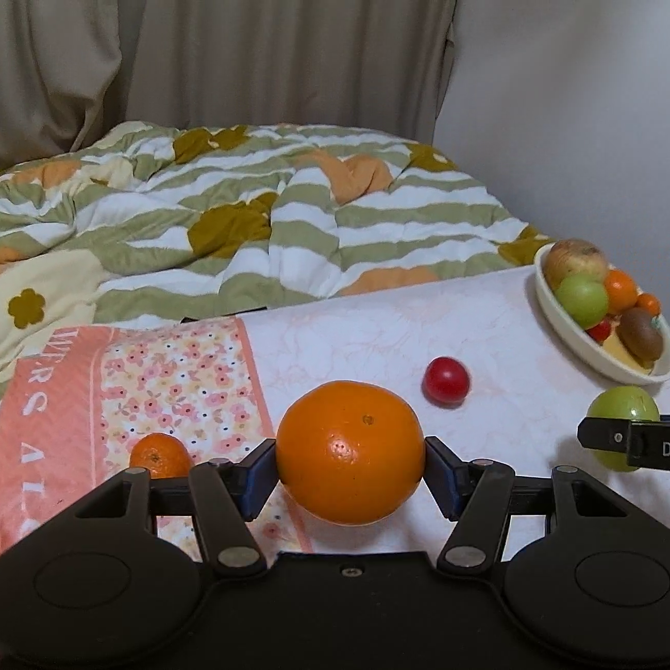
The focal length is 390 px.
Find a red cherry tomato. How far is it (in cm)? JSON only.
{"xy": [446, 385], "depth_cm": 24.8}
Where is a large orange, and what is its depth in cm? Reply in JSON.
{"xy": [348, 442], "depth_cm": 12.4}
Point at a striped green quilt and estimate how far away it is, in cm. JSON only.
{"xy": [153, 227], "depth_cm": 59.8}
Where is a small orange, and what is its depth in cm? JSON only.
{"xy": [620, 287], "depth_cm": 34.9}
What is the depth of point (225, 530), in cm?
7.1
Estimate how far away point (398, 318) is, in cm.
30.6
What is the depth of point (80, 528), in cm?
6.0
